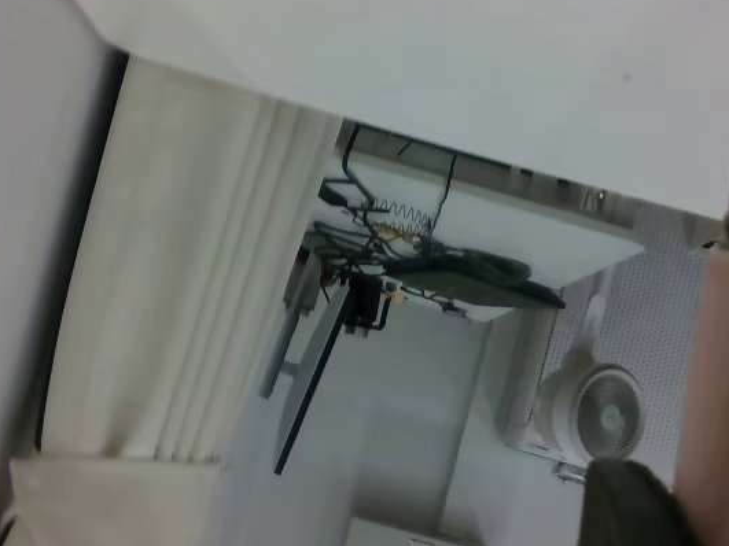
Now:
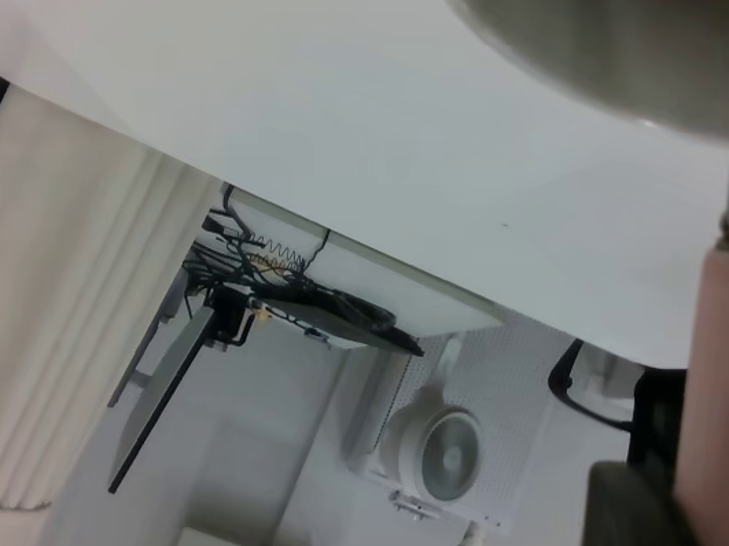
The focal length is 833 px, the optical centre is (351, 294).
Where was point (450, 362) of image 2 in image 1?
[597, 319]
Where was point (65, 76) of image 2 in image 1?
[176, 29]
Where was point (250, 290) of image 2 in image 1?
[382, 269]
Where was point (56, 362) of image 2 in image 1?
[206, 318]
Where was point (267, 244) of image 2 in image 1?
[391, 209]
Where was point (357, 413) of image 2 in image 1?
[507, 388]
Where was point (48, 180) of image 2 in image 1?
[175, 144]
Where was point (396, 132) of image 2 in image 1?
out of view
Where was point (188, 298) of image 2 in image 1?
[325, 288]
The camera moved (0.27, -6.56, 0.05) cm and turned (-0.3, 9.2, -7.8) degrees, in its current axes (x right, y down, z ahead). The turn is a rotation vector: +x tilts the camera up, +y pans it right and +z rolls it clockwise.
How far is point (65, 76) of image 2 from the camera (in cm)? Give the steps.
In image 1: (176, 29)
Lens distortion: small
Without the rotation = (176, 29) rotated by (0.3, -9.2, 7.8) degrees = (71, -20)
Parallax in y = -20 - 76 = -96 px
Pixels from centre = -20 - 294 = -314 px
Depth = (focal length · move down - pixels from centre · move ahead) / parallax = (833 · (-6.56) - (-314) · 0.05) / (-96) = (-5464.48 - (-15.7)) / (-96) = -5448.78 / (-96) = 56.8 cm
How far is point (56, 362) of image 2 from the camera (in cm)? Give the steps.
In image 1: (206, 318)
Lens distortion: small
Without the rotation = (206, 318) rotated by (0.3, -9.2, 7.8) degrees = (62, 284)
Parallax in y = 284 - 362 = -78 px
Pixels from centre = 284 - 294 = -10 px
Depth = (focal length · move down - pixels from centre · move ahead) / parallax = (833 · (-6.56) - (-10) · 0.05) / (-78) = (-5464.48 - (-0.5)) / (-78) = -5463.98 / (-78) = 70.1 cm
